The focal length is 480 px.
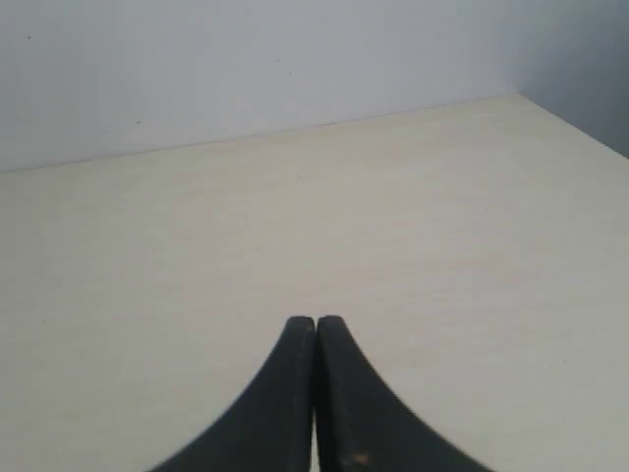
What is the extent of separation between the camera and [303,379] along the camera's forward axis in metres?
0.088

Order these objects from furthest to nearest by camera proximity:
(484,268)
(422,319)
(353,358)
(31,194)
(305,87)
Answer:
(305,87) > (31,194) > (484,268) > (422,319) > (353,358)

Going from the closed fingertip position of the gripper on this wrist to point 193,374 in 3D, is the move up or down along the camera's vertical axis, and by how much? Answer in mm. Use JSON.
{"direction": "down", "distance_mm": 76}

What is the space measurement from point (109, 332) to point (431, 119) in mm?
504

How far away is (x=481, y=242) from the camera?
0.445 m

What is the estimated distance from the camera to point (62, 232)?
0.514 metres

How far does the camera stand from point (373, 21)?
63.3 cm

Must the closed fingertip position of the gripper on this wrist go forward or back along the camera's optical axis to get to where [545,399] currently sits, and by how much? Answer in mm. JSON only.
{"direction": "forward", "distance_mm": 187}

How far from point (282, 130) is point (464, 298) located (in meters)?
0.406

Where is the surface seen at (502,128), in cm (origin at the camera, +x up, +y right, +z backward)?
(11.9, 25.2, -64.9)

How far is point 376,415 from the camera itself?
0.076 meters

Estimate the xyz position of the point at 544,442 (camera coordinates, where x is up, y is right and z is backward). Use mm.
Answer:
(-131, 134, -284)

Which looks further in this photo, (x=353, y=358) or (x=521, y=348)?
(x=521, y=348)

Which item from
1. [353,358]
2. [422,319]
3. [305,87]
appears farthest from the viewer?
[305,87]

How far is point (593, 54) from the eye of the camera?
72.6cm

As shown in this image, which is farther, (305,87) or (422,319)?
(305,87)

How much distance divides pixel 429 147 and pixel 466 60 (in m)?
0.166

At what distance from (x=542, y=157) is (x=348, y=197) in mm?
239

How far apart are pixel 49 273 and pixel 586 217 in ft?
1.665

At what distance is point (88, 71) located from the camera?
0.616m

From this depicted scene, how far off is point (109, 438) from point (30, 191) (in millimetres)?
412

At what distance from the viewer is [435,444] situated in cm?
6.8

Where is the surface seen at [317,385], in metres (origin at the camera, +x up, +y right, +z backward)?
(-0.035, 0.001, -0.101)

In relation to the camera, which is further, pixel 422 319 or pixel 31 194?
pixel 31 194

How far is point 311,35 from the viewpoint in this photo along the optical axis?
0.632 meters

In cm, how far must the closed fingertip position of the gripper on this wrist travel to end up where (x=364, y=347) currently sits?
24.1

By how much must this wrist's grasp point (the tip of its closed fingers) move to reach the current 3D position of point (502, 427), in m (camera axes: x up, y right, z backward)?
(-0.092, 0.112, -0.173)
